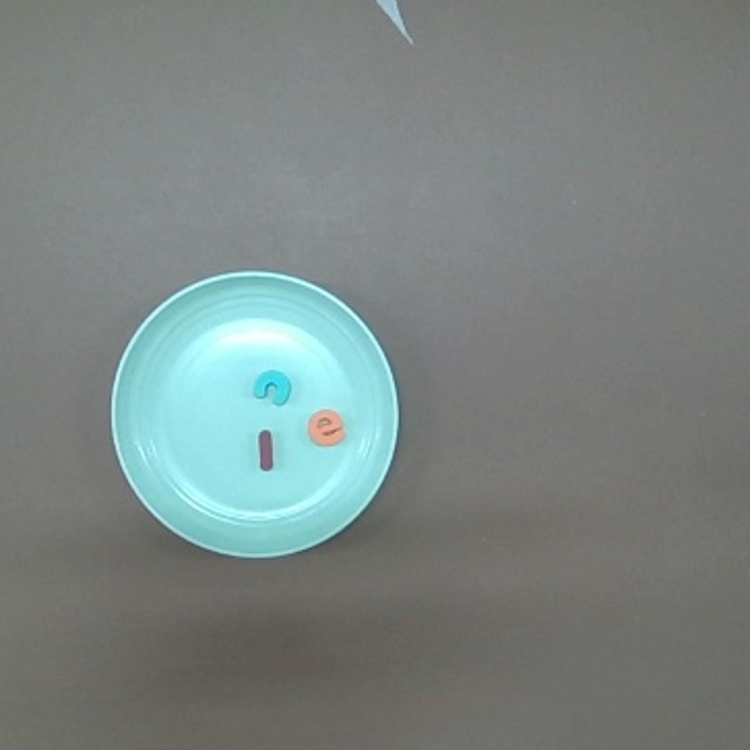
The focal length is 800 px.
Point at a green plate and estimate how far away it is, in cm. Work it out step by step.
Pixel: (232, 370)
Endpoints: (112, 415), (397, 415)
Apparent size = 397 - 112 = 285 px
True size ~ 19.6 cm
Distance from the camera = focal length * true size / apparent size = 800 * 19.6 / 285 = 55.0 cm
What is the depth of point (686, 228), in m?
0.562
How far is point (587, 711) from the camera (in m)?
0.619
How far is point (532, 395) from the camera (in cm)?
57.9
